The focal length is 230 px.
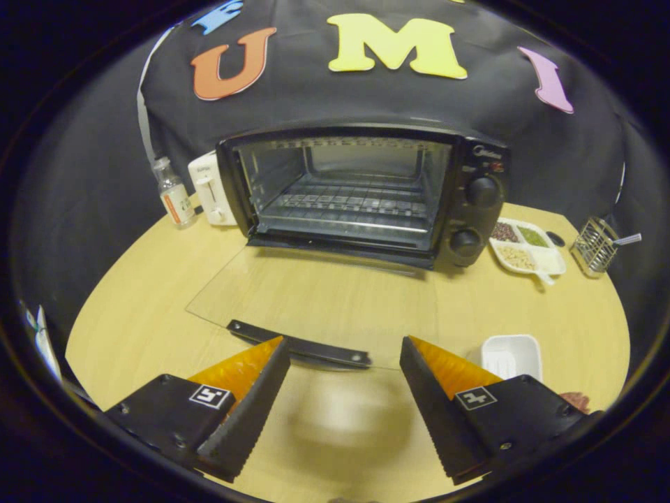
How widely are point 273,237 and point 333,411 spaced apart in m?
0.273

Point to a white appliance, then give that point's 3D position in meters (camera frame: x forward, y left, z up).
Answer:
[211,188], at (0.353, 0.230, 0.131)

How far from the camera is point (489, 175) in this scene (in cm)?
17.6

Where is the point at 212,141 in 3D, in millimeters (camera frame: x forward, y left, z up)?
(553, 399, 402)

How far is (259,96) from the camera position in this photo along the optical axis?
1.500ft

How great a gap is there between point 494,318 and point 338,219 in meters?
0.263

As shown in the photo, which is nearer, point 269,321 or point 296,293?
point 269,321

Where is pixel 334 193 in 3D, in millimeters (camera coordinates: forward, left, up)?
(389, 2, 118)

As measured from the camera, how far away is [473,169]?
0.587 ft

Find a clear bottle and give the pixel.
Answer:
[174,199]

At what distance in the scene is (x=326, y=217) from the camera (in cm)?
33.1

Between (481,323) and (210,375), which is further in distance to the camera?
(481,323)

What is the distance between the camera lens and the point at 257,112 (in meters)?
0.491

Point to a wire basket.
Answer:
[594,244]

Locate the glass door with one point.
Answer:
(315, 300)

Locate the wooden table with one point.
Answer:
(134, 328)

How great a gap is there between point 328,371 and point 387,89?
0.655 meters

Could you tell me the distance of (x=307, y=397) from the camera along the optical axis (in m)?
0.164

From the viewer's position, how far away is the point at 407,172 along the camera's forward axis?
42.1 centimetres

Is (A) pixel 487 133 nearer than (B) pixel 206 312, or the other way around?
(B) pixel 206 312

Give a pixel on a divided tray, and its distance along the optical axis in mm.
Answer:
(528,251), 274 mm

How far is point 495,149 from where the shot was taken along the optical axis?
15.5cm

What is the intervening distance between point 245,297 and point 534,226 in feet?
1.810
